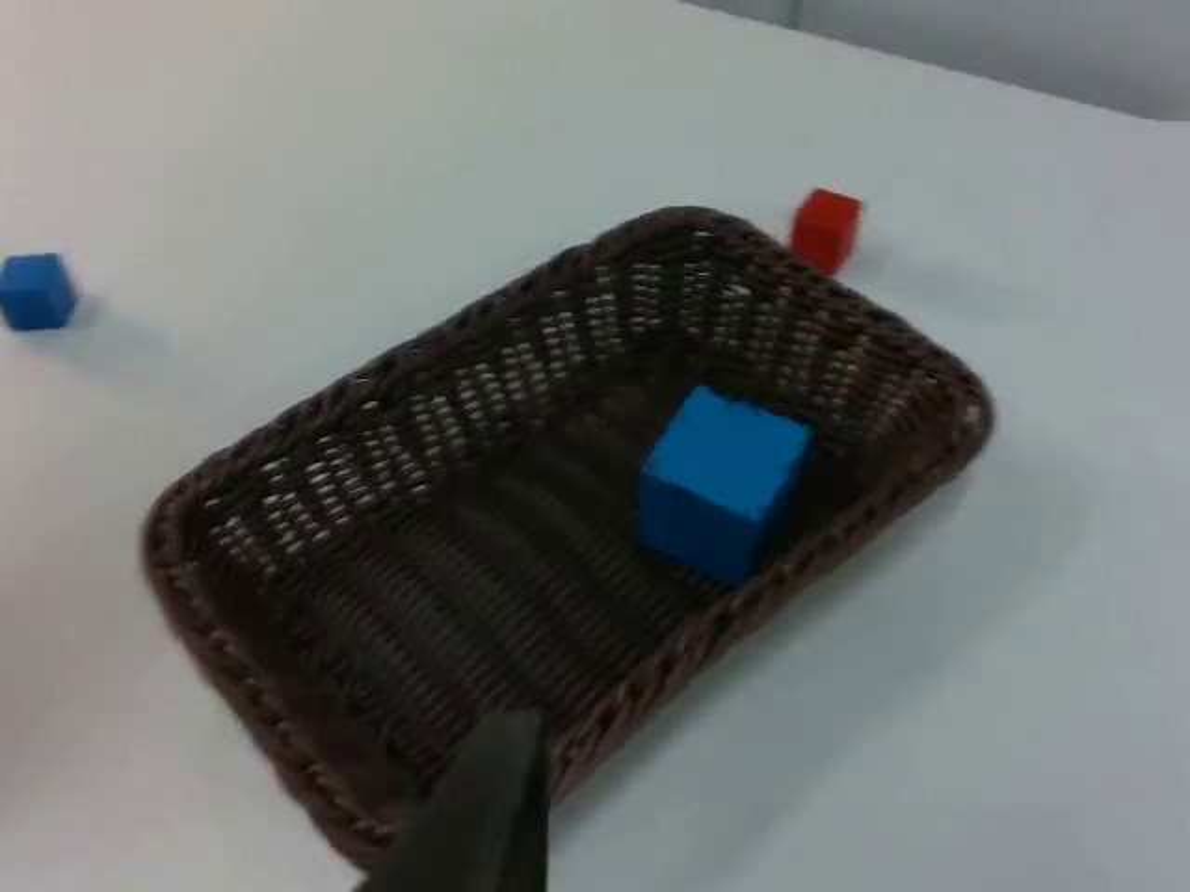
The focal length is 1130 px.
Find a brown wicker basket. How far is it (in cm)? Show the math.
Position in the image: (281, 578)
Edges: (247, 724), (856, 294)
Size in the image = √((856 - 247)² + (724 - 294)²) = 746 px
Real size ≈ 29.8 cm
Depth = focal length · real size / size in the image = 1130 · 29.8 / 746 = 45.1 cm
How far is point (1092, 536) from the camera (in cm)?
48.2
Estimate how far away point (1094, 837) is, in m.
0.398
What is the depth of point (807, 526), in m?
0.482
